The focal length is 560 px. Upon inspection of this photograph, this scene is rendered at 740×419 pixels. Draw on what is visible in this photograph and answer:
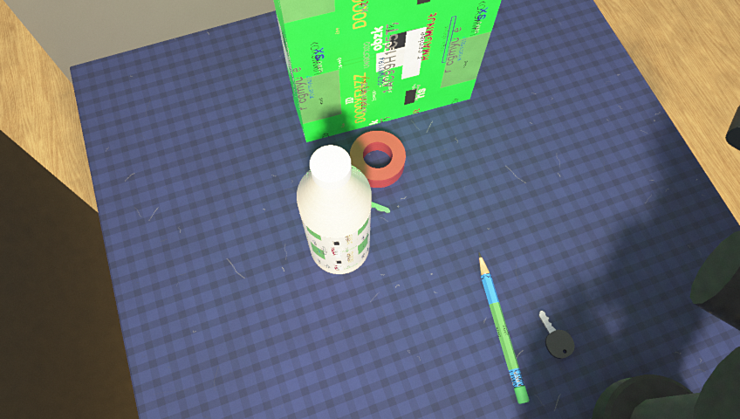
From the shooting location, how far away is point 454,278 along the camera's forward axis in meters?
0.57

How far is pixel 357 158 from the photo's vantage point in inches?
23.56

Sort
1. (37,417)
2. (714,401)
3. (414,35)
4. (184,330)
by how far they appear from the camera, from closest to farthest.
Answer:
(714,401) → (414,35) → (184,330) → (37,417)

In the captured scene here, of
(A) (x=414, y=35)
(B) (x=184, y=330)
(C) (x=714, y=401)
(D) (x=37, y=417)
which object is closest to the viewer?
(C) (x=714, y=401)

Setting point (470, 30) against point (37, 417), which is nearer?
point (470, 30)

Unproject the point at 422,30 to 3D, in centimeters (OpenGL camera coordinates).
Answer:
(4.8, 16.2, -50.9)

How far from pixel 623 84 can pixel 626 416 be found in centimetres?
37.9

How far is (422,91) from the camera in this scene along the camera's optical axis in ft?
1.98

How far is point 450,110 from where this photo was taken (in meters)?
0.65

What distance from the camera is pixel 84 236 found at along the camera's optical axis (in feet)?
2.99

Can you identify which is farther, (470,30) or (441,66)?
(441,66)

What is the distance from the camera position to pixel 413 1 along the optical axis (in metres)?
0.47

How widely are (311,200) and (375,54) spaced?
168 mm

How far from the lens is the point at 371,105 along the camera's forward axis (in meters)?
0.60

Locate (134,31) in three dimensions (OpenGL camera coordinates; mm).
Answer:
(-272, 206, -648)

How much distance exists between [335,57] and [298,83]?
1.75 inches

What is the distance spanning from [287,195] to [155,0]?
26.3cm

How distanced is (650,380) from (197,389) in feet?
1.36

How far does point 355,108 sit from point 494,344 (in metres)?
0.28

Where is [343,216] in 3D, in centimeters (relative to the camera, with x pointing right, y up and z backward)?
(-2.1, -0.5, -44.0)

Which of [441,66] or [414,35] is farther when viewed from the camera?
[441,66]

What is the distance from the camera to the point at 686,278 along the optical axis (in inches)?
22.57

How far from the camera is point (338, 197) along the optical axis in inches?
16.79
